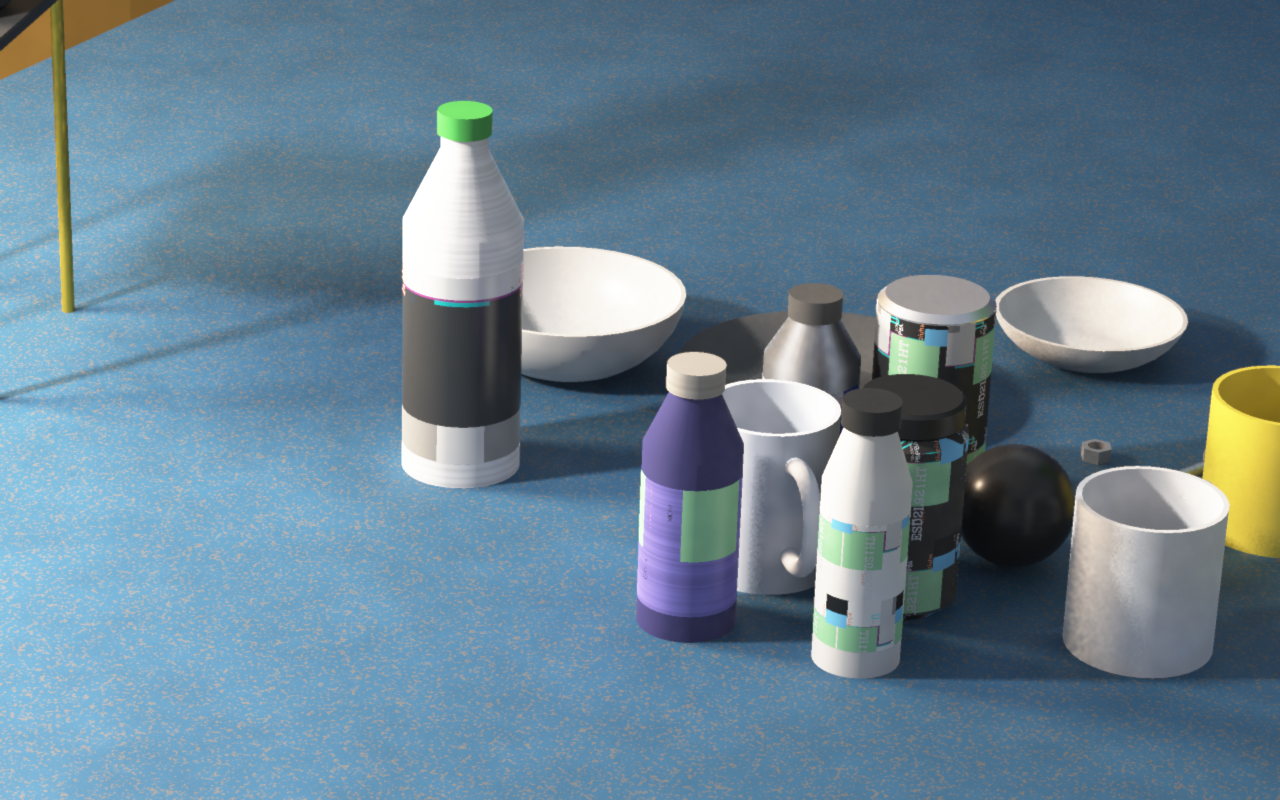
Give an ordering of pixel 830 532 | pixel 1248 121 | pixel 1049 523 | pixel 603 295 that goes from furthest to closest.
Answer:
1. pixel 1248 121
2. pixel 603 295
3. pixel 1049 523
4. pixel 830 532

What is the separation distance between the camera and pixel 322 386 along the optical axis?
6.701 ft

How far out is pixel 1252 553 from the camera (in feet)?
6.159

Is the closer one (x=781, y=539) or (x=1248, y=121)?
(x=781, y=539)

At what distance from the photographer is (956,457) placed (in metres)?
1.759

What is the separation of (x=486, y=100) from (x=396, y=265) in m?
0.333

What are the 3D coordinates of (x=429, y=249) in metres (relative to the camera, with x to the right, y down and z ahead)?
(-0.115, -0.082, 1.867)

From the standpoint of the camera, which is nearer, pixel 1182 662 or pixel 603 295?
pixel 1182 662

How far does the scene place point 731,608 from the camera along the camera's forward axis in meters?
1.770

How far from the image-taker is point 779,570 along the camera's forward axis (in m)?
1.809

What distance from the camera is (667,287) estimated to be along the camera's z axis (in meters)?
2.099

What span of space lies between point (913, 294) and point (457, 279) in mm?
252

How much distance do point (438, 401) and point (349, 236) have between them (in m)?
0.389

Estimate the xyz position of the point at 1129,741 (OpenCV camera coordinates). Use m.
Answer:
(0.242, 0.169, 1.684)

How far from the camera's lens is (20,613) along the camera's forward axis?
1.768 meters

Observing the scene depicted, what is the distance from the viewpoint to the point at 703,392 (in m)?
1.717

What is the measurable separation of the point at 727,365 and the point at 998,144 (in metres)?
0.486

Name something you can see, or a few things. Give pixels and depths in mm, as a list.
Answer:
- bottle [690,507]: 1730 mm
